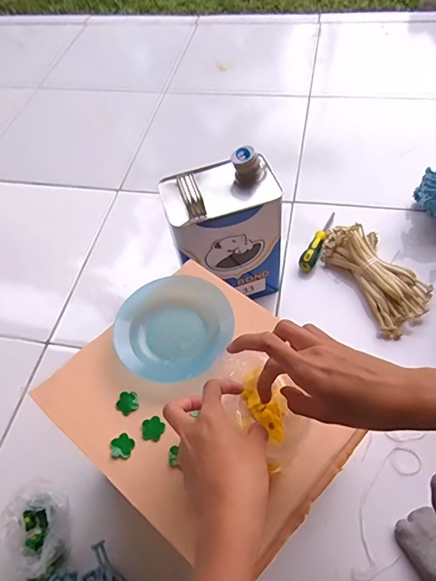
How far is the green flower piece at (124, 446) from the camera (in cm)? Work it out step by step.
Edge pixels: (123, 432), (123, 459)
Real size across the view ≈ 2.7 cm
Size in the image = 459 - 432 = 27 px
Focal length ≈ 440 px
Depth = focal length · real size / size in the image = 440 · 2.7 / 27 = 44.0 cm
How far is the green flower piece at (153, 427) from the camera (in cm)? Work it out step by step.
Edge pixels: (154, 415), (154, 442)
Real size across the view ≈ 2.7 cm
Size in the image = 442 - 415 = 27 px
Depth = focal length · real size / size in the image = 440 · 2.7 / 27 = 44.0 cm
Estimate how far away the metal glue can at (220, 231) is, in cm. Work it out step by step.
Edge pixels: (247, 146), (247, 296)
Real size across the view ≈ 25.0 cm
Size in the image = 296 - 146 = 150 px
Depth = focal length · real size / size in the image = 440 · 25.0 / 150 = 73.3 cm
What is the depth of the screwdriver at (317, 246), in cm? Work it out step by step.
Edge pixels: (333, 212), (302, 272)
Real size across the view ≈ 13.3 cm
Size in the image = √((333 - 302)² + (272 - 212)²) = 68 px
Depth = focal length · real size / size in the image = 440 · 13.3 / 68 = 86.1 cm
